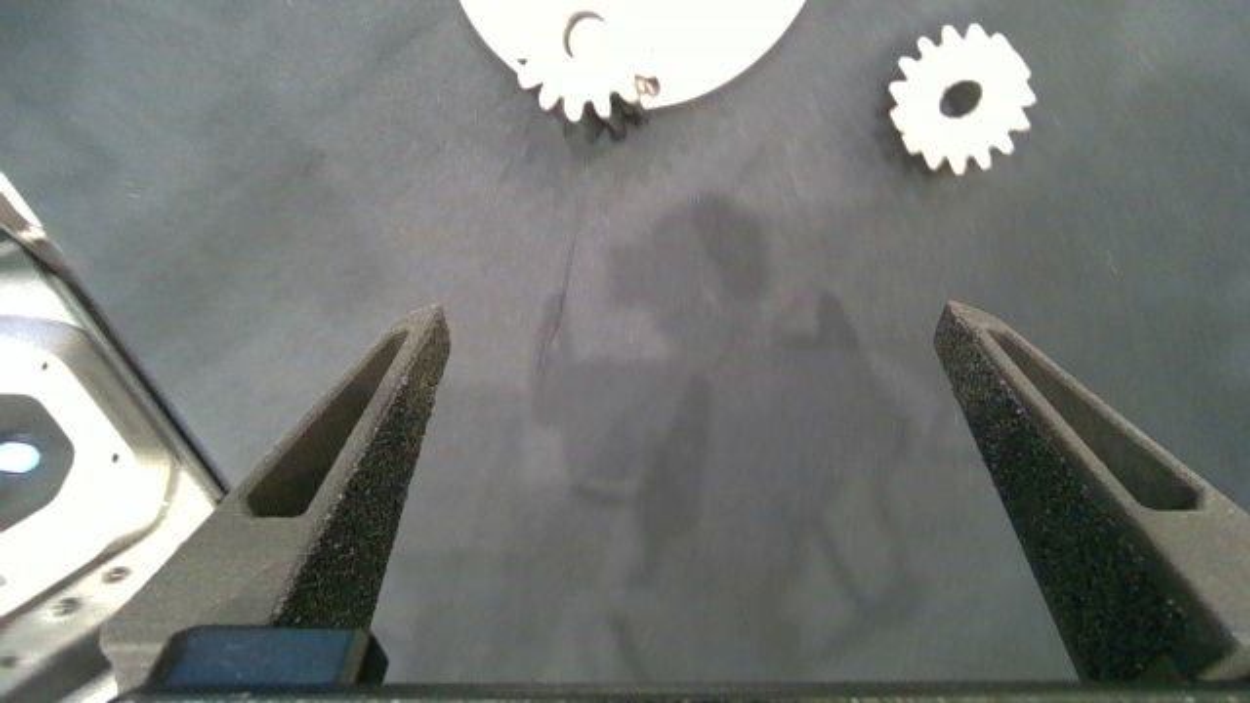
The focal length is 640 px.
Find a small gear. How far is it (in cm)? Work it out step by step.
Location: (965, 96)
Edge pixels: (922, 40), (994, 147)
Apparent size = √((994 - 922)² + (147 - 40)²) = 129 px
Real size ≈ 4.1 cm
Depth = focal length · real size / apparent size = 640 · 4.1 / 129 = 20.3 cm
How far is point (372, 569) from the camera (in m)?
0.088
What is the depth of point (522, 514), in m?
0.270
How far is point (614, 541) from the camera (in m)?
0.266
